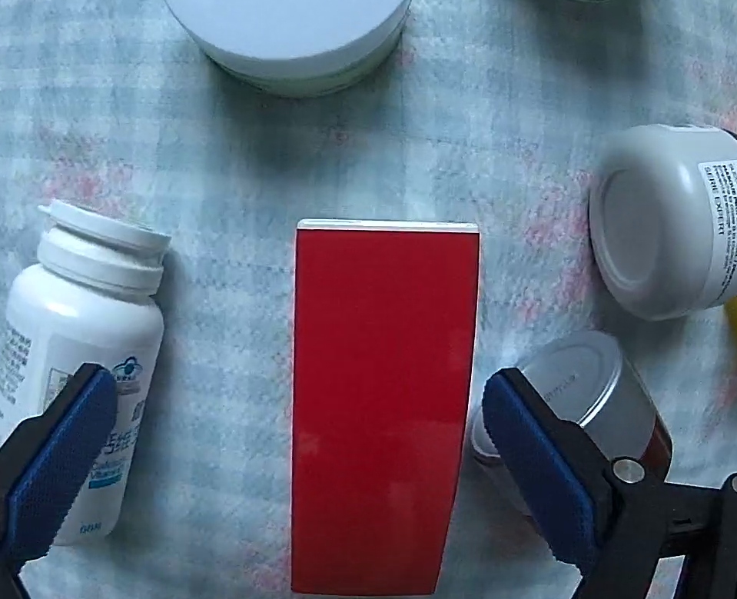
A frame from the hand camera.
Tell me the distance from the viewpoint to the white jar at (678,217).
0.096 meters.
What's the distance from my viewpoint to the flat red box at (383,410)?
0.103 meters.
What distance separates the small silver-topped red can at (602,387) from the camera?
0.105 meters.
